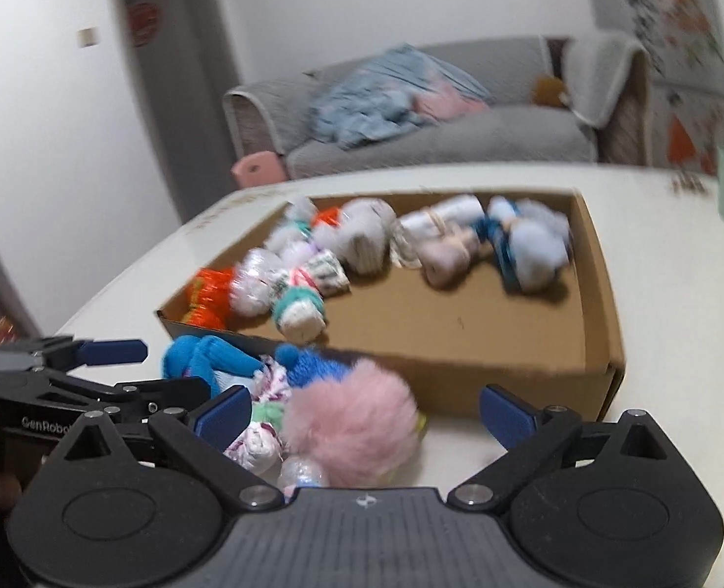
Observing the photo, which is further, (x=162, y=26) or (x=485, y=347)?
(x=162, y=26)

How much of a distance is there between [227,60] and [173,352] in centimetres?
182.0

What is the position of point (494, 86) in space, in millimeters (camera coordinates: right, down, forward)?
(511, -818, 1194)

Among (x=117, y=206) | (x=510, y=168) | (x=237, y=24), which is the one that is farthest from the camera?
(x=237, y=24)

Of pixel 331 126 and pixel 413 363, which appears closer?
pixel 413 363

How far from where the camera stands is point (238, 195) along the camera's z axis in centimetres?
65.0

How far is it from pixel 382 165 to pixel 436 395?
1012 mm

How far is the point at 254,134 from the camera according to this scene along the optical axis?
1.175m

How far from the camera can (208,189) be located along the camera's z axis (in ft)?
4.857

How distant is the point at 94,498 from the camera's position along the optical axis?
45mm

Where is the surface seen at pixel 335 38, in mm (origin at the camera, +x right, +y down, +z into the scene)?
(-123, -1149, 1347)

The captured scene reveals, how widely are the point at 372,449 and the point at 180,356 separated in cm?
12.0

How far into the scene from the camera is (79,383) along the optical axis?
4.87 inches

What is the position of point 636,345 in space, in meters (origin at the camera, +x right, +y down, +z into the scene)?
(0.174, 0.031, 0.182)

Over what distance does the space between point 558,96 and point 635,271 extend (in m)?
1.167

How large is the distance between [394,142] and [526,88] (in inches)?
24.67

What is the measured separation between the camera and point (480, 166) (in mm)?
491

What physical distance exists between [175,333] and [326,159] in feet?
3.317

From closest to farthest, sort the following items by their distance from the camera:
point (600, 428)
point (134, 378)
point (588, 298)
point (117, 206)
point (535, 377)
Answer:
1. point (600, 428)
2. point (535, 377)
3. point (588, 298)
4. point (134, 378)
5. point (117, 206)

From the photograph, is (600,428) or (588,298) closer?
(600,428)

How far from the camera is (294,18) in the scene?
1.324m

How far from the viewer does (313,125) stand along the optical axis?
1.325 metres

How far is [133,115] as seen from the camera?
103.2 cm
